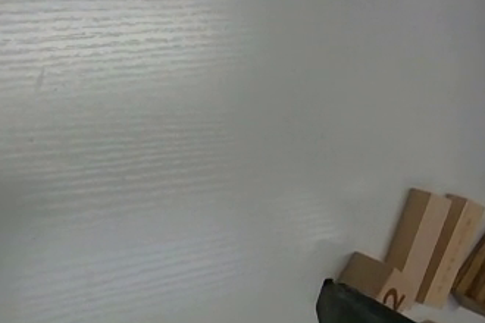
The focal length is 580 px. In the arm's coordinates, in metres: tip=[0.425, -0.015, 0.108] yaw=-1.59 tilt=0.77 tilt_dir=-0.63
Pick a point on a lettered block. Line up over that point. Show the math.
Lettered block: at (365, 273)
Spot straight below the gripper: (31, 212)
Offset right in the picture ~ 0.191 m
Offset up in the picture ~ -0.060 m
Picture right, in the arm's axes = (cos(yaw), sin(yaw)) = (cos(-1.59), sin(-1.59)) = (-0.019, -1.000)
Picture up, in the arm's axes = (-sin(yaw), cos(yaw)) = (1.000, -0.019)
Move = offset right * picture right + offset up * picture up = 0.191 * (-0.019, -1.000) + (-0.060) * (1.000, -0.019) = (-0.064, -0.190) m
Target = tip + move = (0.425, -0.015) + (-0.064, -0.190) = (0.361, -0.205) m
Distance to move = sqrt((-0.064)**2 + (-0.190)**2) = 0.200 m
Lined up already (within 0.02 m)? 0.200 >= 0.02, so no
